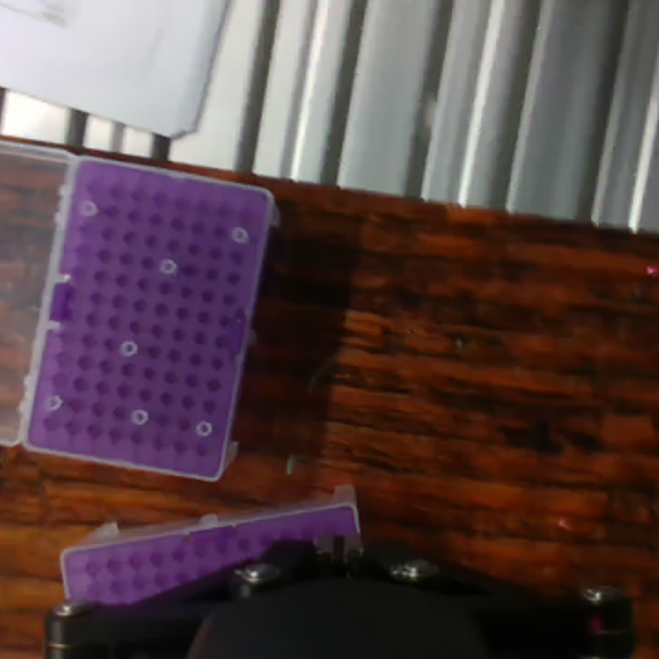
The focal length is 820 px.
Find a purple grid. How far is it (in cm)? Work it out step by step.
Location: (143, 350)
Edge pixels: (123, 464), (177, 176)
Apparent size = sqrt((177 - 123)**2 + (464 - 176)**2) = 293 px
True size ~ 12.0 cm
Distance = focal length * true size / apparent size = 820 * 12.0 / 293 = 33.6 cm
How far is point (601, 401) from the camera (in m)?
0.382
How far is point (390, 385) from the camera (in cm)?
38.2
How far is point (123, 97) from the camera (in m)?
0.383
